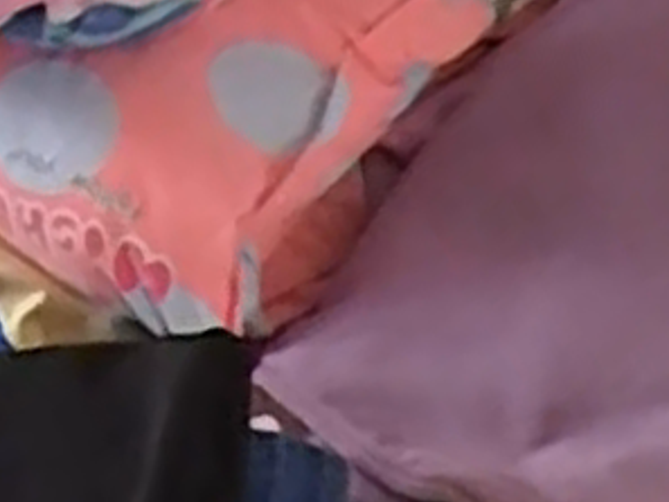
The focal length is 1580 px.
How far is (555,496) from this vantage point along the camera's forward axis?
0.587 m

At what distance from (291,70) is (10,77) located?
12.2 centimetres

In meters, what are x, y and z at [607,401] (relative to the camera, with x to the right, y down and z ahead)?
(0.111, 0.062, 0.642)

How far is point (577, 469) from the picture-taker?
609 millimetres

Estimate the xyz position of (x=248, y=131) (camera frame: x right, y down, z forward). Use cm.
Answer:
(-3.6, -5.0, 66.5)

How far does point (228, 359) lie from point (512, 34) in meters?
0.316

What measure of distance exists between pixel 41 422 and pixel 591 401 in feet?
0.764

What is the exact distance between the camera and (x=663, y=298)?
2.167 feet

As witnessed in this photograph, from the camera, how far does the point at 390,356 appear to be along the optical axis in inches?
25.53

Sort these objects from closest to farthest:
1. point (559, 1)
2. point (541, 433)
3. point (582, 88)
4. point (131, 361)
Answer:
point (131, 361) < point (541, 433) < point (582, 88) < point (559, 1)

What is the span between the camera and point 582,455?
619mm

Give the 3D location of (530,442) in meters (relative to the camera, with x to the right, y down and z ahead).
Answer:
(0.079, 0.077, 0.631)

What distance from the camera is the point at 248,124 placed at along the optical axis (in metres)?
0.666

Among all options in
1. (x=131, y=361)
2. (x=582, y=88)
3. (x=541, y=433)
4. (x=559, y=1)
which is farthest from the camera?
(x=559, y=1)

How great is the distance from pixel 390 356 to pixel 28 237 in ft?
0.523

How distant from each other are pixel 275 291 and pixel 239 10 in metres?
0.127

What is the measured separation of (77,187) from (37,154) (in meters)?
0.024

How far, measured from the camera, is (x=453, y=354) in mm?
651

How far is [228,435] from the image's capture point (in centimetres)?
53.2

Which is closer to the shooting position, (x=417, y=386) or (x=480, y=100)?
(x=417, y=386)

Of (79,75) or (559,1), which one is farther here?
(559,1)

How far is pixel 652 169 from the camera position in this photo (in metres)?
0.685
